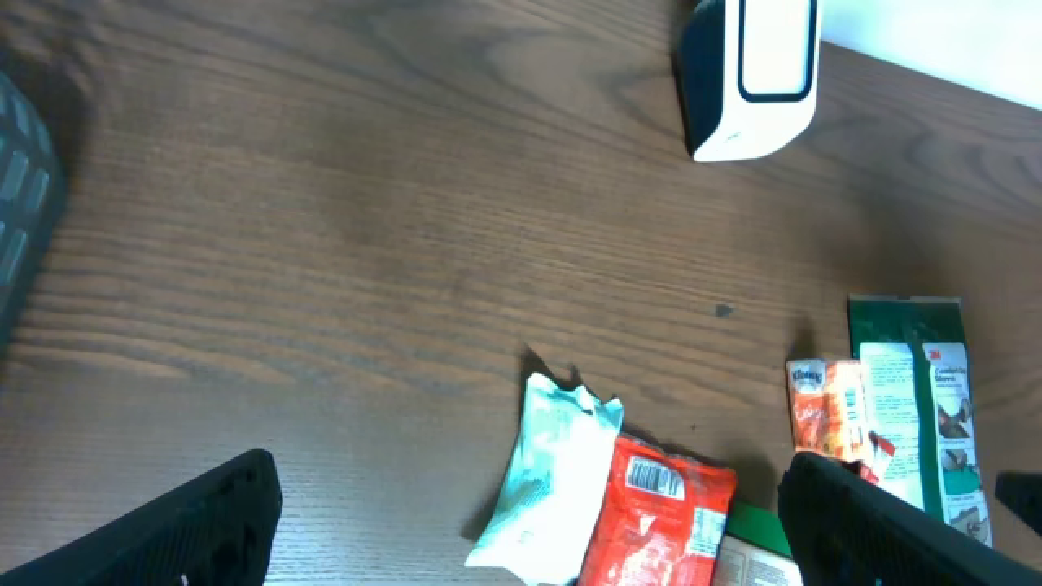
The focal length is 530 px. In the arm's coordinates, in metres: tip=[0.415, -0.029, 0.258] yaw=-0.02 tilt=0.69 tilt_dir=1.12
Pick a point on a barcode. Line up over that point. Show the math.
Barcode: pixel (653, 477)
Spot straight below the gripper: (388, 406)
Error right in the picture ≈ 0.178 m
Error up in the picture ≈ -0.048 m
Picture right, in the arm's axes = (cos(yaw), sin(yaw)) = (cos(-0.02), sin(-0.02)) = (1.000, -0.020)
Picture up, in the arm's axes = (-sin(yaw), cos(yaw)) = (0.020, 1.000)
Move = error right × picture right + error up × picture up = 0.178 × (1.000, -0.020) + (-0.048) × (0.020, 1.000) = (0.177, -0.052) m
Target = tip + move = (0.415, -0.029) + (0.177, -0.052) = (0.592, -0.081) m
Length of the move = √(0.177² + (-0.052)²) = 0.184 m
Lined up before the move (within 0.02 m)? 0.184 ≥ 0.02, so no
